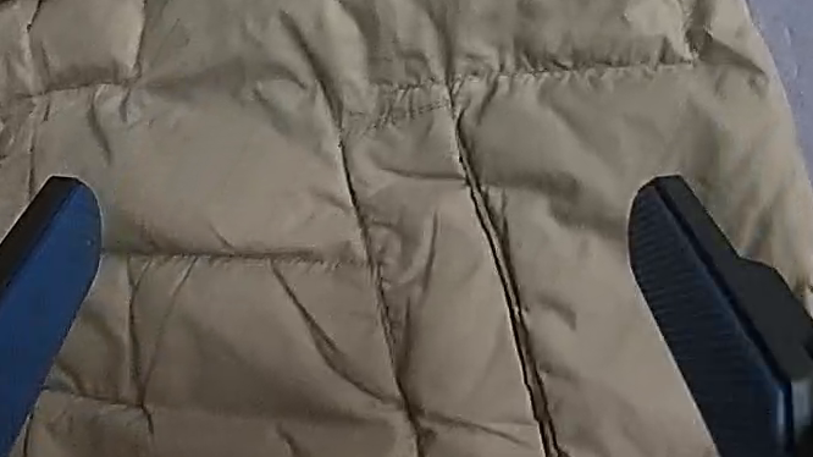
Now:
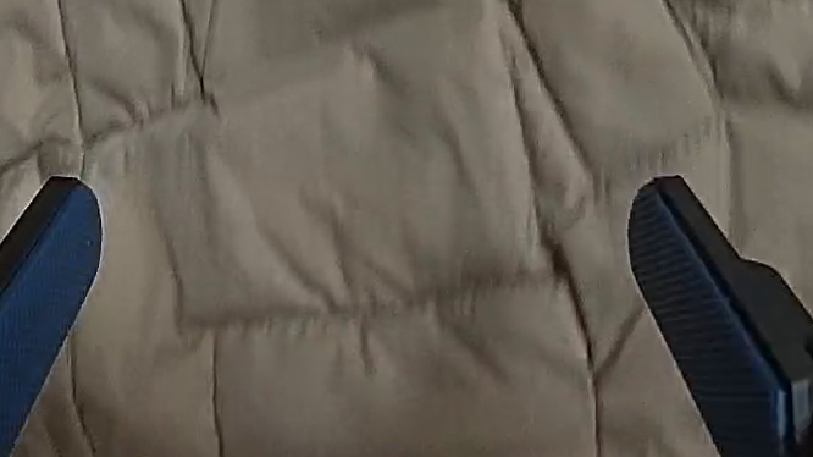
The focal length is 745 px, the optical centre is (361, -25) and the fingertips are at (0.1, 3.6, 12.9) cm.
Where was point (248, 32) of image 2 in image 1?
[187, 377]
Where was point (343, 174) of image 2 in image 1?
out of view
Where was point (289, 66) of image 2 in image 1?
[220, 419]
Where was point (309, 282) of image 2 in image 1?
out of view
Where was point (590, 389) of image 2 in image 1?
out of view
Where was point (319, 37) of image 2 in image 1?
[248, 410]
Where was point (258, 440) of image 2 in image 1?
out of view
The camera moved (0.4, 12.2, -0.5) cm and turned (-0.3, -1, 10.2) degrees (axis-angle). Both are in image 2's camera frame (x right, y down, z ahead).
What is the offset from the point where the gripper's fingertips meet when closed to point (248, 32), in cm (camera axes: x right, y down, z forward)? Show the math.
Same point in image 1: (187, 377)
Lens distortion: too large to triangulate
Estimated depth ≈ 22.0 cm
Right of the camera = (x - centre x) × depth / focal length = (248 - 361) × 22.0 / 745 = -3.3 cm
Down from the camera = (y - centre y) × depth / focal length = (32 - (-25)) × 22.0 / 745 = 1.7 cm
From the fingertips = (right, down, depth) - fingertips = (-3.3, 1.7, 22.0) - (0.1, 3.6, 12.9) = (-3.4, -1.9, 9.1) cm
Between the fingers? no
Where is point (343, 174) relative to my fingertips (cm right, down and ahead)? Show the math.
Same point in image 1: out of view, so can't triangulate
Estimated depth ≈ 19.3 cm
Right of the camera = (x - centre x) × depth / focal length = (343 - 361) × 19.3 / 745 = -0.5 cm
Down from the camera = (y - centre y) × depth / focal length = (174 - (-25)) × 19.3 / 745 = 5.2 cm
From the fingertips = (right, down, depth) - fingertips = (-0.5, 5.2, 19.3) - (0.1, 3.6, 12.9) = (-0.6, 1.6, 6.4) cm
Between the fingers? no
